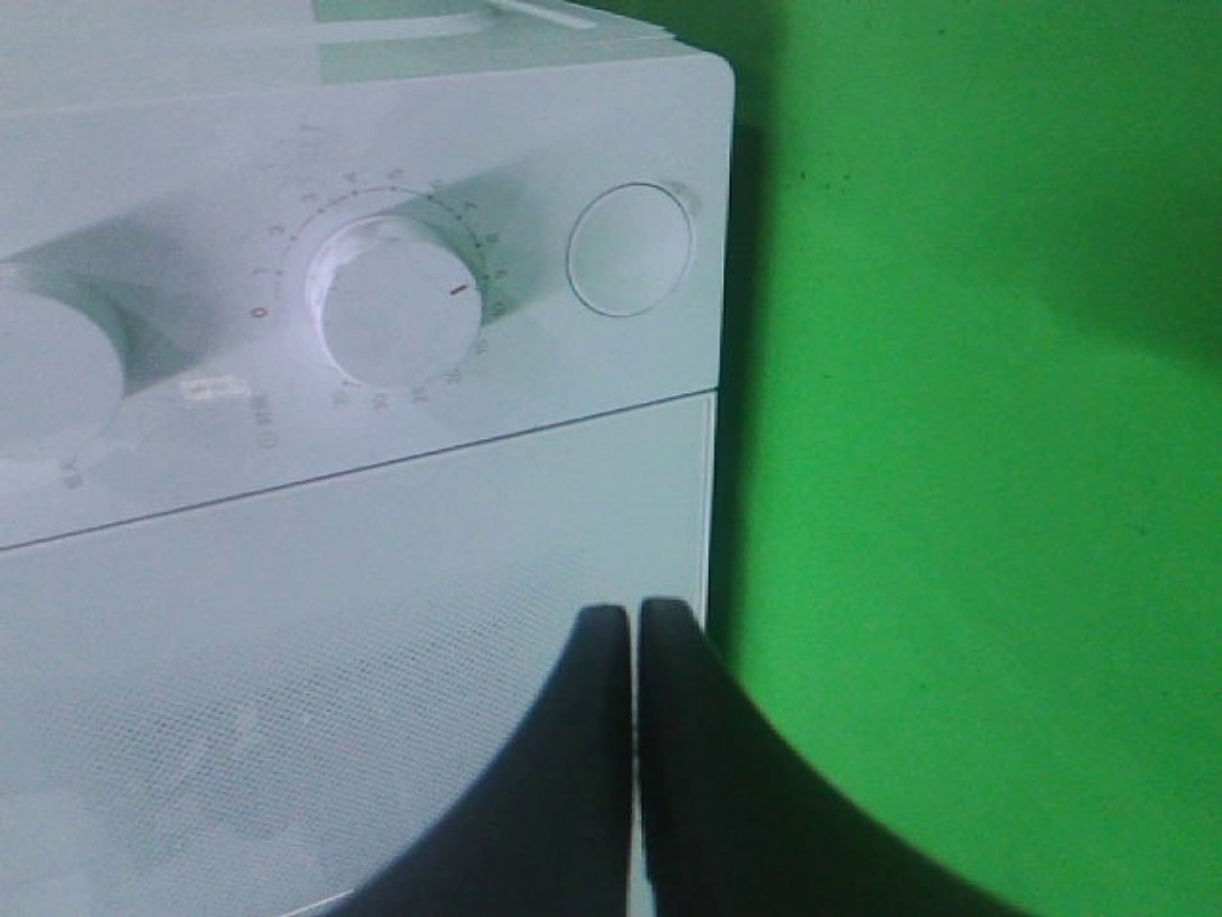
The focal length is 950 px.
The microwave or the round button at [631, 247], which one's closer?
The microwave is closest.

